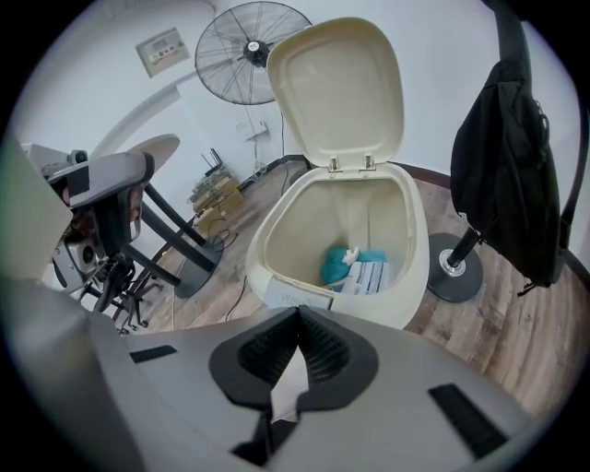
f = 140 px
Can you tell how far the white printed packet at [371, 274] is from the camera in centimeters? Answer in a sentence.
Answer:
The white printed packet at [371, 274] appears at a camera distance of 37.4 cm.
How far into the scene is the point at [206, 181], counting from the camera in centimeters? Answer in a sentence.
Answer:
In camera coordinates, the point at [206, 181] has a depth of 126.7 cm.
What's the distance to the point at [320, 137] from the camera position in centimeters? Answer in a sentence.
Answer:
From the viewpoint of this photo, the point at [320, 137] is 22.6 cm away.
